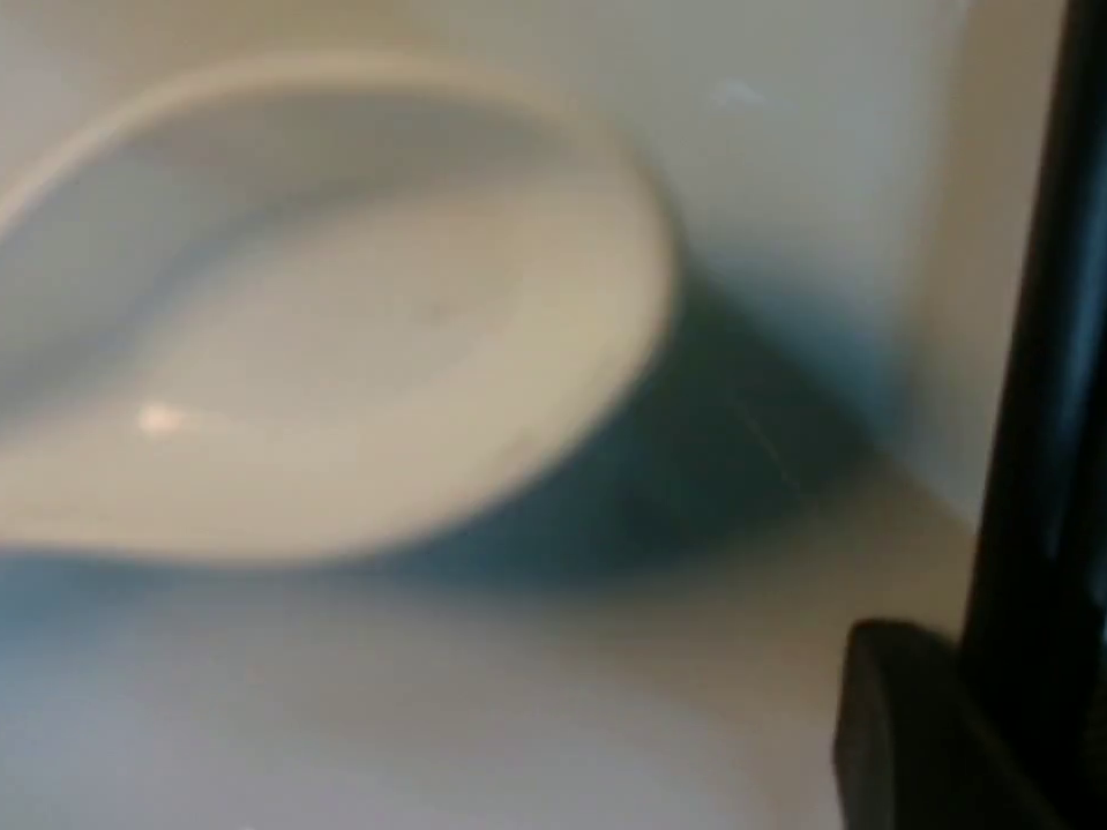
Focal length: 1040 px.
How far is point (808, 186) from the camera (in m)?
0.100
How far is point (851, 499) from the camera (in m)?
0.116
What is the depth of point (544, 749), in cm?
13.3
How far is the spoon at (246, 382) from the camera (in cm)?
11.2
